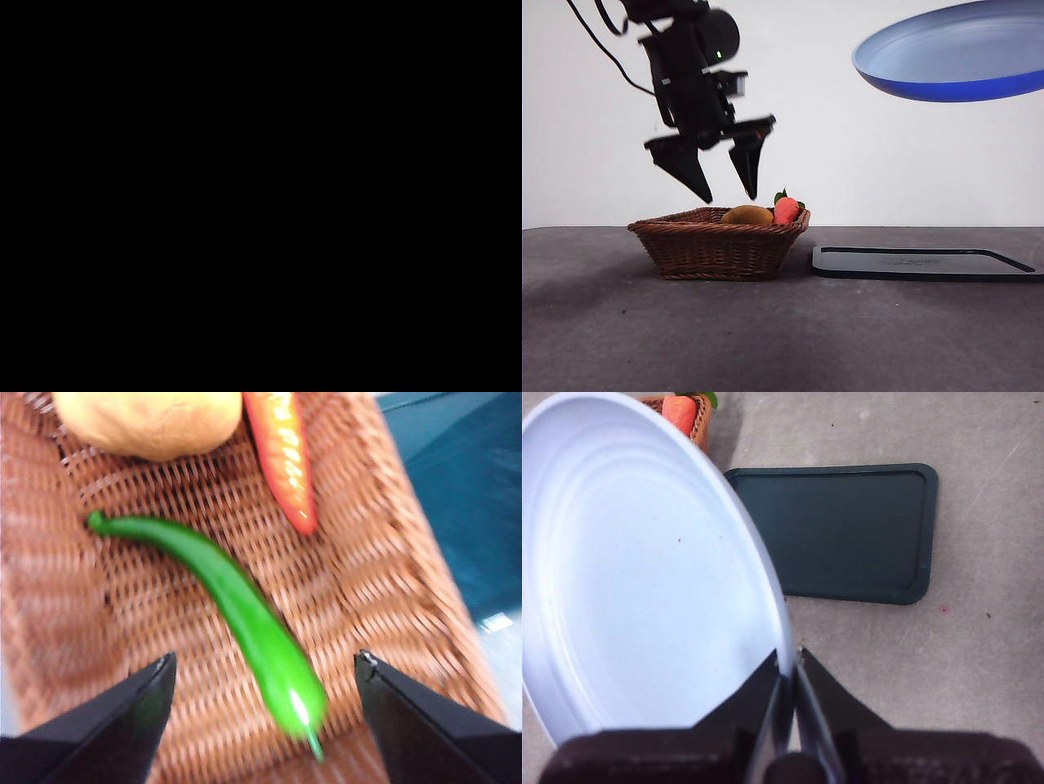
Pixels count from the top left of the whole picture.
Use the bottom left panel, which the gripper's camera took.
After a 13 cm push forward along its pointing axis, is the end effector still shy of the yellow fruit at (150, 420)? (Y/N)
N
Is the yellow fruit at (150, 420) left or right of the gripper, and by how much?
left: 5.6 cm
